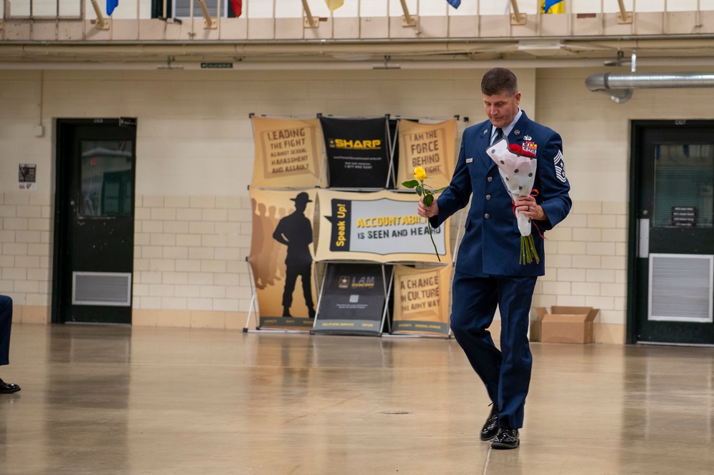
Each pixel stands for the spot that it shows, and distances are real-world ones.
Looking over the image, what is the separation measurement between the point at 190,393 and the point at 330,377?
1.77 m

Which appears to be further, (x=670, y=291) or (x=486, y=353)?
(x=670, y=291)

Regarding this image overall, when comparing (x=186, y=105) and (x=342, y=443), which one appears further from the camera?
(x=186, y=105)

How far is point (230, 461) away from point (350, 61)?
10953 millimetres

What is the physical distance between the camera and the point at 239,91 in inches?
765

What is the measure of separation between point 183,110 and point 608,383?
8567 mm

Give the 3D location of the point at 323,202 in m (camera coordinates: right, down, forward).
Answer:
(-0.36, -0.38, 18.65)

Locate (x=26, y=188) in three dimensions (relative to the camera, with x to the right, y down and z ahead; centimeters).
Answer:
(-383, -56, 2014)

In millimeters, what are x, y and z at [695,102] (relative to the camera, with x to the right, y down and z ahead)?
(3483, -1387, 17866)

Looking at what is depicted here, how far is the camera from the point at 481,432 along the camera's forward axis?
8.10 m

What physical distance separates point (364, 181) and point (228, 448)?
11.2 metres

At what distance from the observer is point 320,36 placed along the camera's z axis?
16759mm

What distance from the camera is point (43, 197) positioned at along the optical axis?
20078 millimetres

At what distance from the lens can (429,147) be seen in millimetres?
18305

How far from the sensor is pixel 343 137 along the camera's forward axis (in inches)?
731

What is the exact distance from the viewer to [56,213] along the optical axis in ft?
66.1

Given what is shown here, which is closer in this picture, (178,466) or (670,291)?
(178,466)

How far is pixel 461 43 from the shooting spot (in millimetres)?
16517

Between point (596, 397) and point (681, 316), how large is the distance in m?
7.46

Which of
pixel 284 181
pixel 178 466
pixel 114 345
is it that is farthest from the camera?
pixel 284 181

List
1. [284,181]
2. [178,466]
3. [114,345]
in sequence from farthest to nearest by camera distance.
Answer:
[284,181], [114,345], [178,466]

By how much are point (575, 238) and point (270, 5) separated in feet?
13.7

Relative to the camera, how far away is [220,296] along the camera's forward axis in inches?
768
